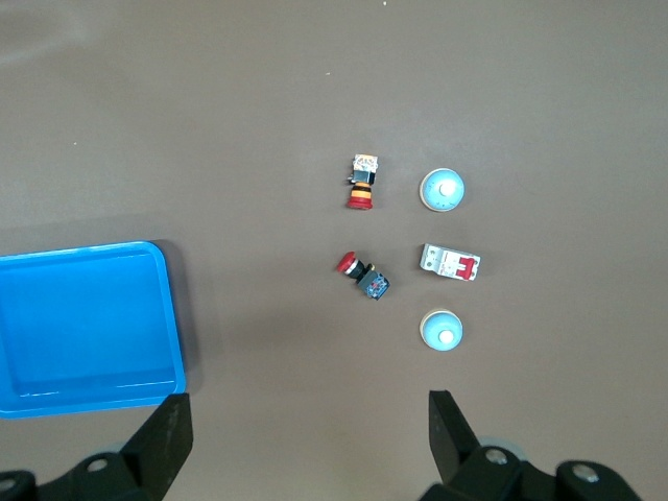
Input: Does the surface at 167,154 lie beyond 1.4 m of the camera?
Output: no
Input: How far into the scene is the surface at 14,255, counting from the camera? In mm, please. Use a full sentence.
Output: The surface at 14,255 appears at a camera distance of 647 mm.
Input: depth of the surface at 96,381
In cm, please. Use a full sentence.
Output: From where the picture was taken, the surface at 96,381 is about 66.8 cm away.
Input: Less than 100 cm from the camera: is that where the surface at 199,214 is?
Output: yes
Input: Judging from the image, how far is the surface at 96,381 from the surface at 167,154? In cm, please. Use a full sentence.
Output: The surface at 167,154 lies at a distance from the surface at 96,381 of about 39.5 cm.
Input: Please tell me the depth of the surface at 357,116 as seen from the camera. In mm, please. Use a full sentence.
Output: The distance between the lens and the surface at 357,116 is 603 mm.
